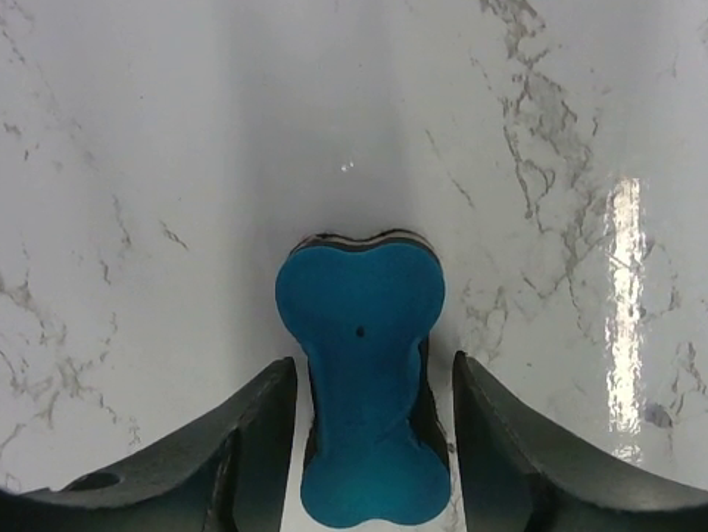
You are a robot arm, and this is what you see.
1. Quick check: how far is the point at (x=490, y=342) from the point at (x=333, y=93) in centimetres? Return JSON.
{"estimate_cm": 7.4}
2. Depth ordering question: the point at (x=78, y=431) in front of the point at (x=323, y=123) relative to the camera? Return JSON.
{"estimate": false}
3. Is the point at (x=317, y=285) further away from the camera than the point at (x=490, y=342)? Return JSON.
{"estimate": false}
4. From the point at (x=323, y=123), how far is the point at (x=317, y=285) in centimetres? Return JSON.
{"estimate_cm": 4.0}
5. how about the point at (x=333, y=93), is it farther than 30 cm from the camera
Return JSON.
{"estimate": false}
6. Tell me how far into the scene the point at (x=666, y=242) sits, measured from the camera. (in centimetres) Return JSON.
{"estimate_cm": 13.9}
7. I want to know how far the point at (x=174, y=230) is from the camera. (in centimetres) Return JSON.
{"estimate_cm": 14.9}
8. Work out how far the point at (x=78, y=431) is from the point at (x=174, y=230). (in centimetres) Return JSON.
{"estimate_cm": 6.8}
